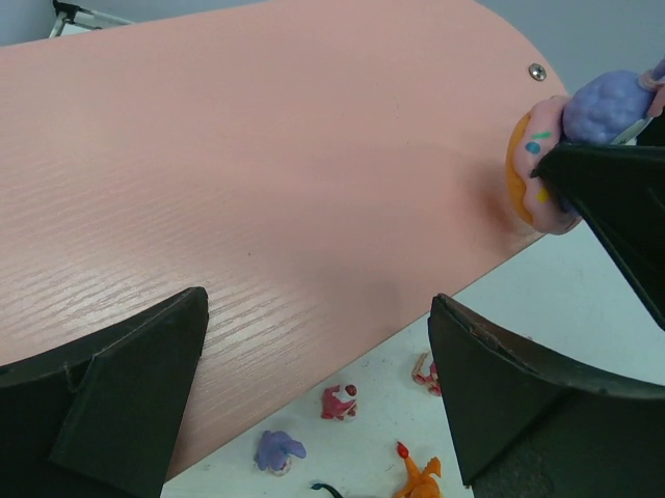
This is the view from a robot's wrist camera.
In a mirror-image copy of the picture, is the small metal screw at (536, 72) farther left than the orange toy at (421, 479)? yes
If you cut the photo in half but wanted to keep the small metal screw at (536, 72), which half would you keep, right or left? right
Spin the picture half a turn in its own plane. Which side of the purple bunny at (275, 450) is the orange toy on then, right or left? left
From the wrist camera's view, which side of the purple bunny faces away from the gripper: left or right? left
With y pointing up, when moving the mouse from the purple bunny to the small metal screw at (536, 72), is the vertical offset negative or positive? positive
